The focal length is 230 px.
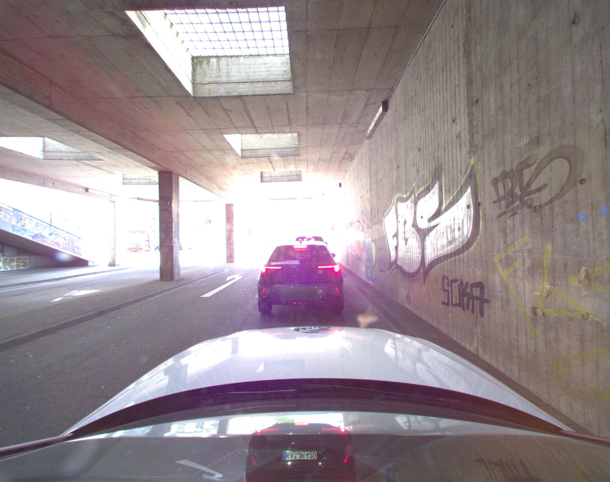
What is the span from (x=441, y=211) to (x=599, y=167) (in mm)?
1906

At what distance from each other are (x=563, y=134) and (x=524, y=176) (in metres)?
0.40

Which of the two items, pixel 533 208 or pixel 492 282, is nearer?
pixel 533 208

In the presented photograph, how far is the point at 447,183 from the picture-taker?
11.0 ft

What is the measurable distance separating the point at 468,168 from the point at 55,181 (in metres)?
18.0

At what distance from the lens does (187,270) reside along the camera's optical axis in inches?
489

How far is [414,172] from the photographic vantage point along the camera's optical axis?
14.3 feet

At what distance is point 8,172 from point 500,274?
17519mm

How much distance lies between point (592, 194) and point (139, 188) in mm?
17225

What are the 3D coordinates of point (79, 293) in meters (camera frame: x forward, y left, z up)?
(7.19, 7.25, -1.66)

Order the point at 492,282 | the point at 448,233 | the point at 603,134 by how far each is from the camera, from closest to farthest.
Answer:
the point at 603,134, the point at 492,282, the point at 448,233

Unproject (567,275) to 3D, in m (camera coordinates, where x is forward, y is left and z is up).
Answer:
(1.79, -2.03, -0.27)

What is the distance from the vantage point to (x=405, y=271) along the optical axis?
4868mm

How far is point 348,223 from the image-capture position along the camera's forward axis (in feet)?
37.8

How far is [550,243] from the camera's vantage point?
6.33ft

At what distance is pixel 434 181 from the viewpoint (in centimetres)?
363

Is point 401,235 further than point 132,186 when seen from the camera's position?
No

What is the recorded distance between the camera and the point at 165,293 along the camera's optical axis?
685 centimetres

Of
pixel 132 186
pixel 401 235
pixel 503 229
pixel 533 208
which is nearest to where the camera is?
pixel 533 208

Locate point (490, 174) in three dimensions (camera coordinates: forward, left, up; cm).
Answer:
(255, -202, 71)

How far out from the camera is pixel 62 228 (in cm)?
1568

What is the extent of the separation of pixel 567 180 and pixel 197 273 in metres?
11.6
